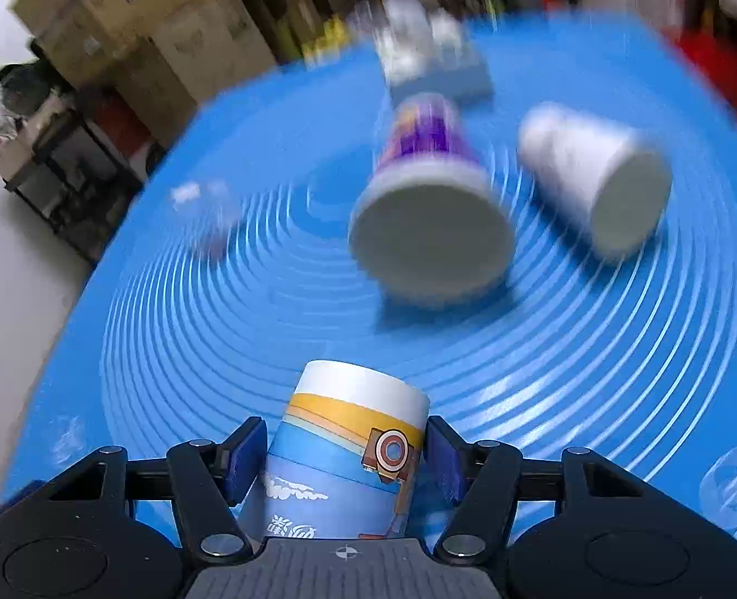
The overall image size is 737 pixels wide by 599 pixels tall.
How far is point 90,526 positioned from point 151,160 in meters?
1.263

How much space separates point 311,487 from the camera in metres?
0.103

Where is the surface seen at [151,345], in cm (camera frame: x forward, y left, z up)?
(28.5, 16.7, -3.3)

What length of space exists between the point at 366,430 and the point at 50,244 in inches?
56.01

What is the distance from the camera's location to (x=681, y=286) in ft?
0.570

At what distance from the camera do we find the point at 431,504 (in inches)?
6.12

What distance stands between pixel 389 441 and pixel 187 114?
106.6 centimetres

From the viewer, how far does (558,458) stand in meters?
0.153

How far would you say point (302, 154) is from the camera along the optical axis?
37.3cm

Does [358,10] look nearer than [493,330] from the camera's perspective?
No

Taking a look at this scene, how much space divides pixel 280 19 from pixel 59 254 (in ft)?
3.509

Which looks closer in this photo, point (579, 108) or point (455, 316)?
point (455, 316)

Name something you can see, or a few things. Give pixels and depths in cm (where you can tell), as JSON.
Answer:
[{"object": "purple printed cup", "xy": [425, 204]}, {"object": "blue mat", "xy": [183, 330], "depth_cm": 28.1}, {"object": "white cup", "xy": [595, 177], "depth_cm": 16.6}]

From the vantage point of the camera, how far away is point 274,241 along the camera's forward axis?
0.303 m

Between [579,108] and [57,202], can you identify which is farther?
[57,202]

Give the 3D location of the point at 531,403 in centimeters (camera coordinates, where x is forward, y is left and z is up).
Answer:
(17.1, -7.4, -4.6)

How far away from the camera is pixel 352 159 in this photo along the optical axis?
0.335 metres

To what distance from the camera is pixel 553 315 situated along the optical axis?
7.60 inches
